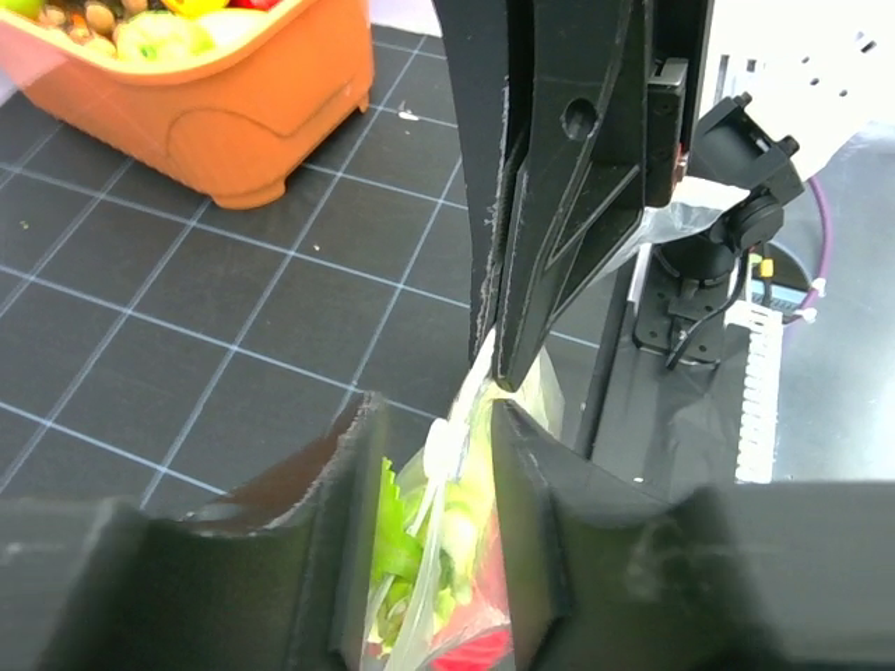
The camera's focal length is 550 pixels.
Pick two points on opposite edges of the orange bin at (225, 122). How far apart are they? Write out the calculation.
Real size ≈ 32.2 cm
Opposite edges: (48, 112), (368, 101)
Size in pixels = √((368 - 48)² + (112 - 101)²) = 320 px
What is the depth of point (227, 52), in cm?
37.9
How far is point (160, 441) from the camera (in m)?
0.420
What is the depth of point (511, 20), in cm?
12.7
